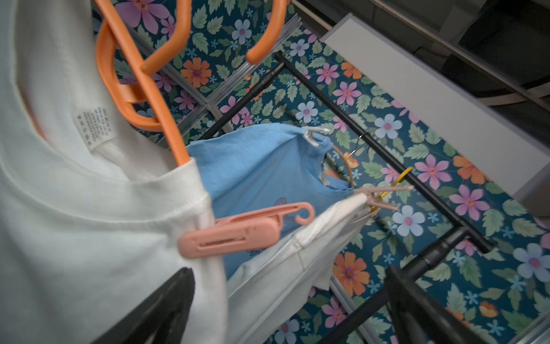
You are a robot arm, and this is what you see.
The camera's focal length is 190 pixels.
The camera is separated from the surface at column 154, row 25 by 58.5 cm.
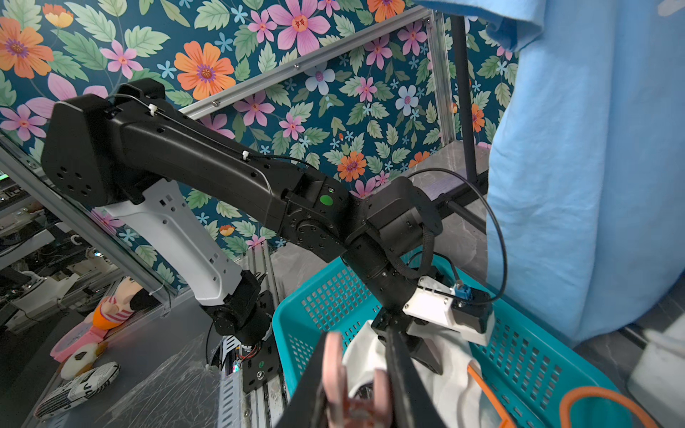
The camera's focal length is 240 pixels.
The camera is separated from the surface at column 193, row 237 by 35.1 cm.
